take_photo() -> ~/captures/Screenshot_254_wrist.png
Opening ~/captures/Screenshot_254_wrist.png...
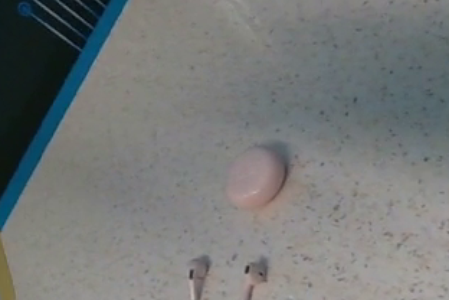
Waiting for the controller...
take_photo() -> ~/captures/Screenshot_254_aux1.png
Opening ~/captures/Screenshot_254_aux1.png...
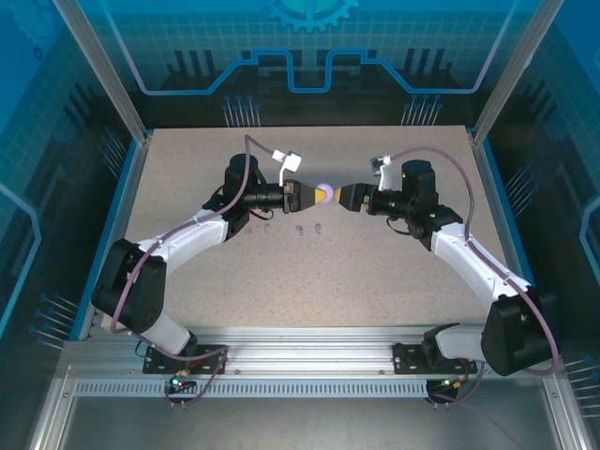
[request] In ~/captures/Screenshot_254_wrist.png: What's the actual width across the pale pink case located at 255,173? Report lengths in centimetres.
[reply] The real width of the pale pink case located at 255,173 is roughly 4.7 cm.
